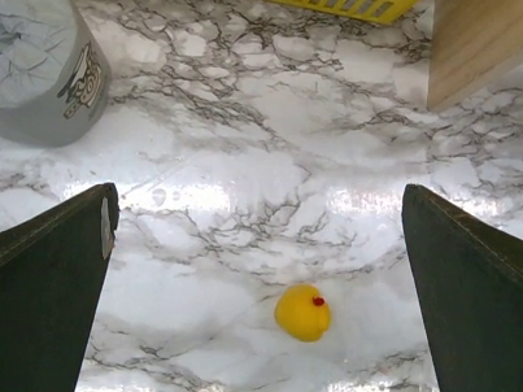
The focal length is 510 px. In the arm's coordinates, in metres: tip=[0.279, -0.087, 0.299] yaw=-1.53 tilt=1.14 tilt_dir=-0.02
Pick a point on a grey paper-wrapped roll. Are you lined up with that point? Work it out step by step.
Grey paper-wrapped roll: at (0, 43)
Spot straight below the gripper: (224, 244)
Error right in the image ≈ -0.150 m
Error up in the image ≈ 0.118 m
Image right, in the arm's axes = (cos(yaw), sin(yaw)) = (cos(-1.53), sin(-1.53)) = (0.041, -0.999)
Image up, in the arm's axes = (-sin(yaw), cos(yaw)) = (0.999, 0.041)
Move = error right * image right + error up * image up = -0.150 * (0.041, -0.999) + 0.118 * (0.999, 0.041) = (0.112, 0.155) m
New position = tip + move = (0.279, -0.087) + (0.112, 0.155) = (0.391, 0.068) m
Distance to move = sqrt(0.112^2 + 0.155^2) = 0.191 m
Lined up (within 0.02 m)? 0.191 >= 0.02, so no
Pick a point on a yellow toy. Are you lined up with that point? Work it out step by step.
Yellow toy: at (300, 312)
Spot straight below the gripper: (224, 244)
Error right in the image ≈ 0.054 m
Error up in the image ≈ -0.051 m
Image right, in the arm's axes = (cos(yaw), sin(yaw)) = (cos(-1.53), sin(-1.53)) = (0.041, -0.999)
Image up, in the arm's axes = (-sin(yaw), cos(yaw)) = (0.999, 0.041)
Move = error right * image right + error up * image up = 0.054 * (0.041, -0.999) + (-0.051) * (0.999, 0.041) = (-0.049, -0.056) m
New position = tip + move = (0.279, -0.087) + (-0.049, -0.056) = (0.230, -0.143) m
Distance to move = sqrt((-0.049)^2 + (-0.056)^2) = 0.074 m
Lined up (within 0.02 m)? 0.074 >= 0.02, so no
